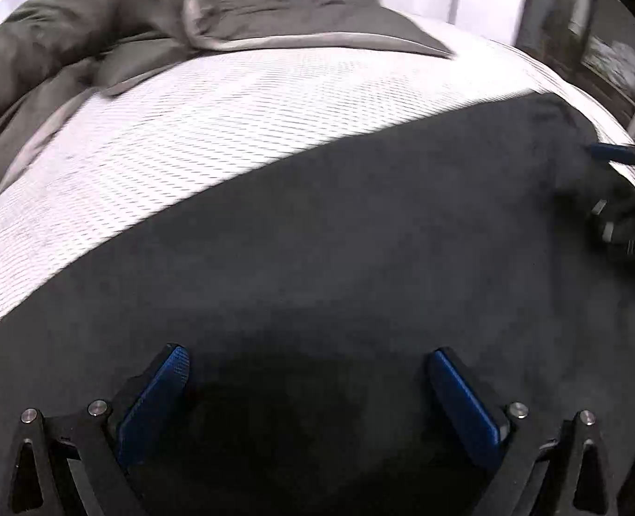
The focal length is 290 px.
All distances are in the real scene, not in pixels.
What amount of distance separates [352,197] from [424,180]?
4.9 centimetres

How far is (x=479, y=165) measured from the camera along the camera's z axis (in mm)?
175

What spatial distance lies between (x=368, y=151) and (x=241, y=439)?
0.585 ft

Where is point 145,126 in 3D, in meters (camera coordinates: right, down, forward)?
(-0.215, -0.169, 0.287)

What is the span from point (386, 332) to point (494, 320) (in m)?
0.056

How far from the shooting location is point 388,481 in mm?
83

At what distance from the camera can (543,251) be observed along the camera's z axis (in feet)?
0.454

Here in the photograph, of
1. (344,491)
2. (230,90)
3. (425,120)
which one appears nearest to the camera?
(344,491)

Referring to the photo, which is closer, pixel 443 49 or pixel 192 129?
pixel 192 129

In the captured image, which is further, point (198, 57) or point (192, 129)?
point (198, 57)

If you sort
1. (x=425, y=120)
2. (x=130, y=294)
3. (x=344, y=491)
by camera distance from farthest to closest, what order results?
(x=425, y=120) → (x=130, y=294) → (x=344, y=491)

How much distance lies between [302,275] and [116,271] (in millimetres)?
108

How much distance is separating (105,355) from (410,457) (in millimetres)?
149

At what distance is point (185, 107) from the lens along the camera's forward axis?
30.8 cm

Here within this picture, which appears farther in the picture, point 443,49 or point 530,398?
point 443,49

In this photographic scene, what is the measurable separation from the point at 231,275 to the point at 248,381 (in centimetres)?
5.2

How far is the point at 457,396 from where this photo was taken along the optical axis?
8.0 centimetres

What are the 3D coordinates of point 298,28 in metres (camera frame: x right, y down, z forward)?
(-0.035, -0.474, 0.450)

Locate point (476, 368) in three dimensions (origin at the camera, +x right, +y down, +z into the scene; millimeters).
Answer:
(70, 47, 105)

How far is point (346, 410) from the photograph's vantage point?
0.099 metres

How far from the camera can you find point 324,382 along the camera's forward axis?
0.107 m

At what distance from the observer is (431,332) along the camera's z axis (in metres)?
0.117

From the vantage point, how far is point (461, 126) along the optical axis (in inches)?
7.83
